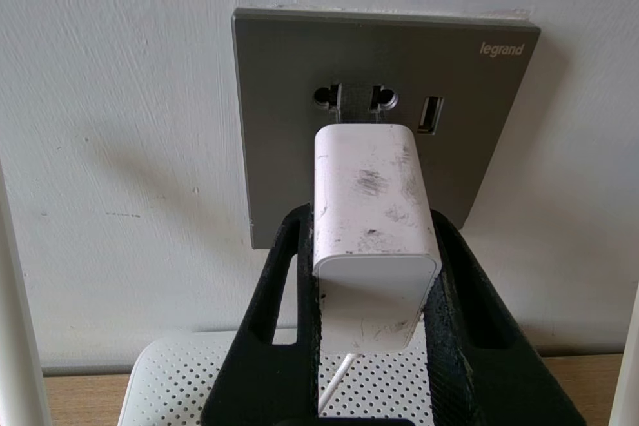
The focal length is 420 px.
Give the position of the white adapter in the camera frame (x right, y down, z forward), in inches.
(0.4, 0.2, 3.8)

position of the dark grey wall socket wrt camera, x right, y down, z forward, units inches?
(1.4, -2.1, 4.9)

